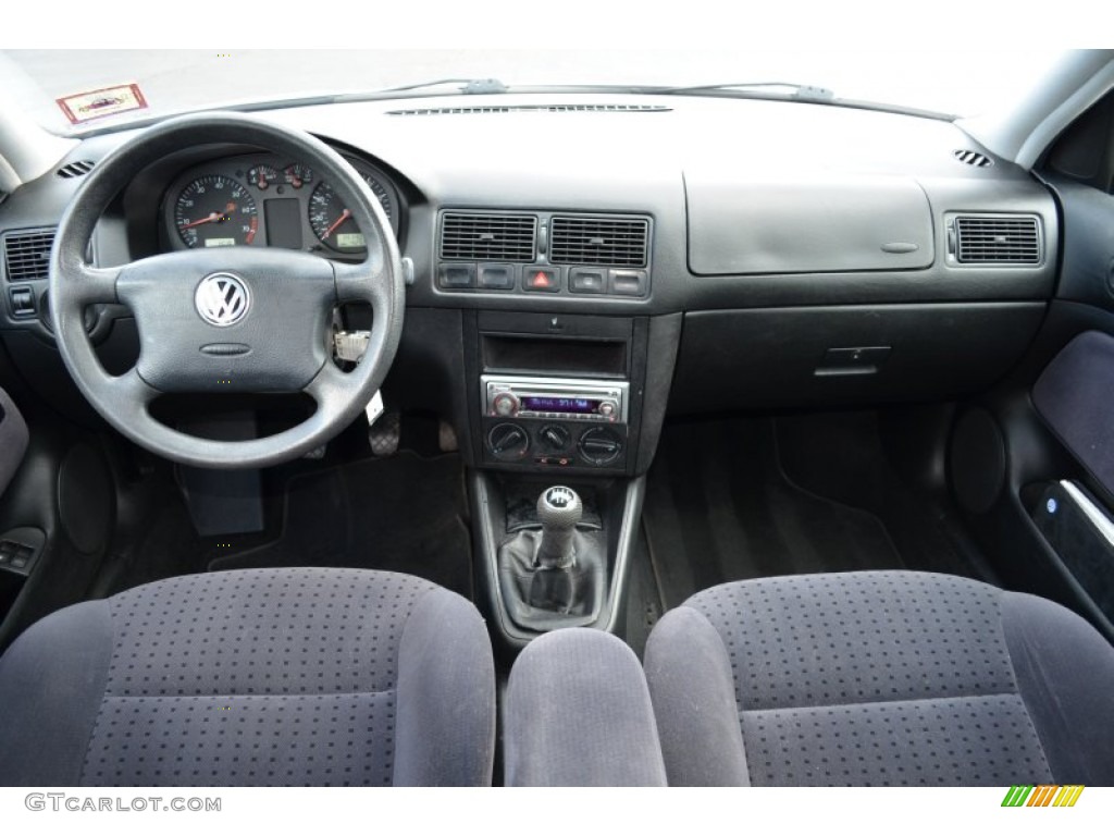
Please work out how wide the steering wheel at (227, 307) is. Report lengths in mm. 360
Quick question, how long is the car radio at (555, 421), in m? 0.181
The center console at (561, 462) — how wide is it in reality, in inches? 8.7
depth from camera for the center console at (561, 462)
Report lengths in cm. 143.0
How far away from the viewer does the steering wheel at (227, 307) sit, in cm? 111.9
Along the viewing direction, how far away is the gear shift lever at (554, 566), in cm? 135.6
